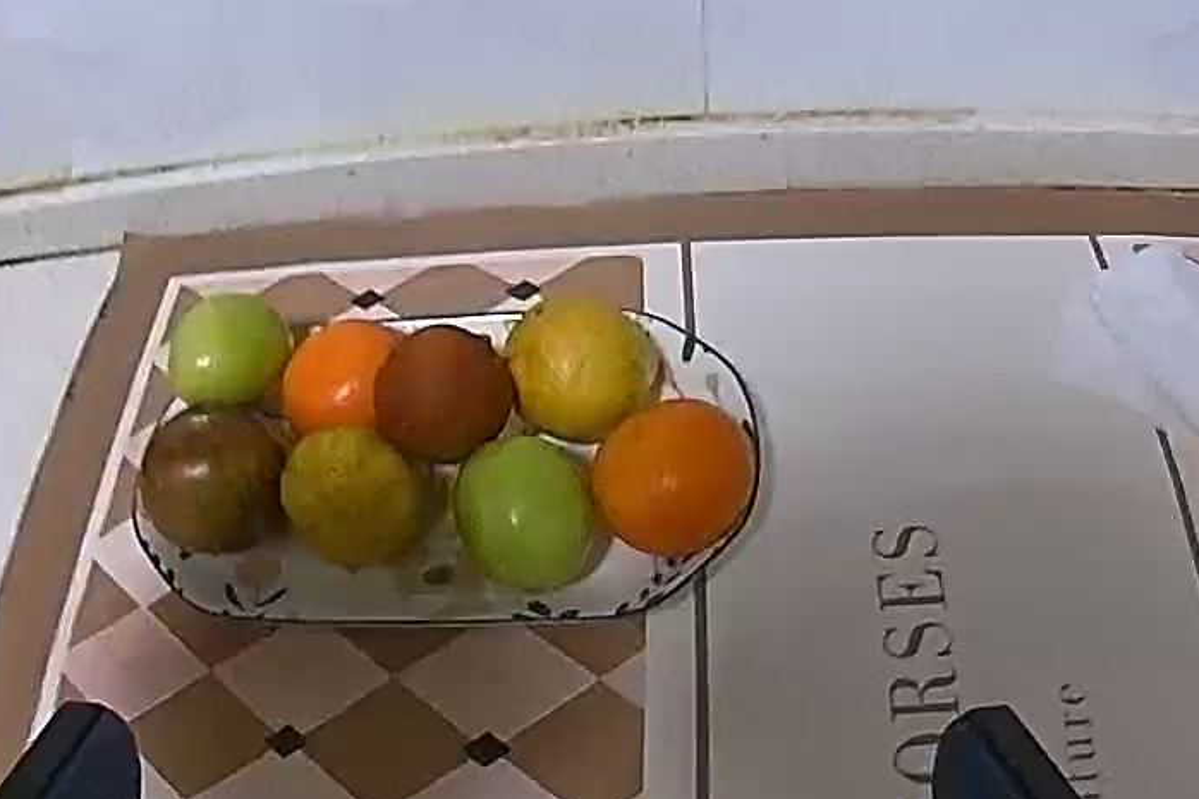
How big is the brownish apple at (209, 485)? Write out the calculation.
True span ≈ 5.8 cm
Opposite edges: (209, 413), (209, 554)
Span in pixels = 554 − 413 = 141 px
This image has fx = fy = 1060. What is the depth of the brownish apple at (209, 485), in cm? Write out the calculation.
Distance from the camera = focal length × true span / span in pixels = 1060 × 5.8 / 141 = 43.6 cm
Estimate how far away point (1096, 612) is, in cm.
38.9
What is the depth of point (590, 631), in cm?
42.1
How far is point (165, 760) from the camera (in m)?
0.41
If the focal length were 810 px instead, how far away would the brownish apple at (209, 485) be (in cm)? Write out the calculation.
Distance from the camera = focal length × true span / span in pixels = 810 × 5.8 / 141 = 33.3 cm
